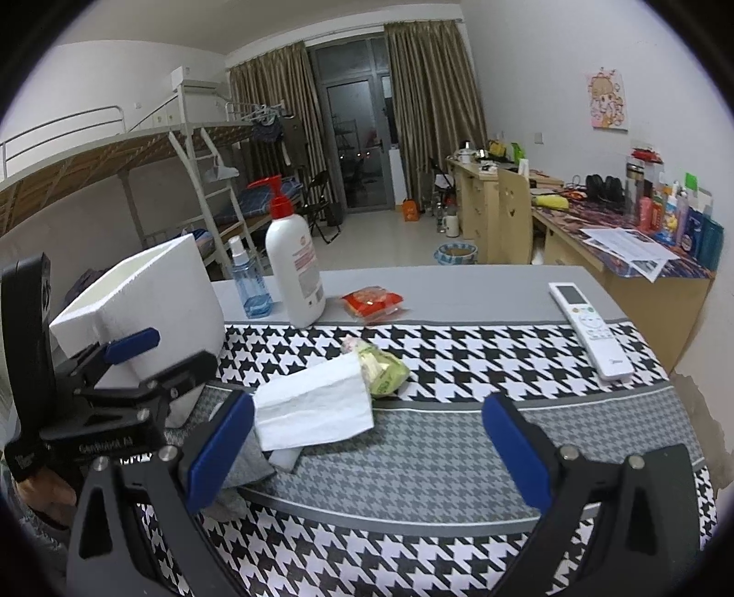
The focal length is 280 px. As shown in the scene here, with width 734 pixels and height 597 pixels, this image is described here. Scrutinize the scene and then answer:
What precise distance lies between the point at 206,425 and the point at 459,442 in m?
0.193

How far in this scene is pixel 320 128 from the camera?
313.0 centimetres

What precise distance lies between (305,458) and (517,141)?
2.750 metres

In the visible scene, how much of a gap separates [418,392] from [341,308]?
18.6 centimetres

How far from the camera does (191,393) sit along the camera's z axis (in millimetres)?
264

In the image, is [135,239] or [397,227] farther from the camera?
[397,227]

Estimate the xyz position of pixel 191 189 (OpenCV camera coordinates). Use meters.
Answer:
(-2.052, -1.434, 2.573)

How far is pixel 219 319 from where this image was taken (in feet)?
1.097

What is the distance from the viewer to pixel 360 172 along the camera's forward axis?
3.573 m

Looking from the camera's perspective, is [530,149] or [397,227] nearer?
[530,149]

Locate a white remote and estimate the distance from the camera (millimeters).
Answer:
[589,329], 253 millimeters

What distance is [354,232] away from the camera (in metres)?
3.133

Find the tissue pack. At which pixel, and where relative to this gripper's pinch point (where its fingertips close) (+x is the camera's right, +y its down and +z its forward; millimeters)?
[317, 408], offset (-43, 43, 95)

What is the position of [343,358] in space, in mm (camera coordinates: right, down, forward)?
(-21, 39, 244)

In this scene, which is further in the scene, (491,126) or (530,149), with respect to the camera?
(491,126)

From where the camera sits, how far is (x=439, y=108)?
2743 millimetres

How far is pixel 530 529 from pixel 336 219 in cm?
355.9

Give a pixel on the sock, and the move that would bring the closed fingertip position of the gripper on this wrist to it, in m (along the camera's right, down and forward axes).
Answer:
(245, 464), offset (-0.103, 0.089, 0.065)

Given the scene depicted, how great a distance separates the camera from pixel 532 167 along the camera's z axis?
1720 mm

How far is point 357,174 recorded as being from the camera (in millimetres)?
3594
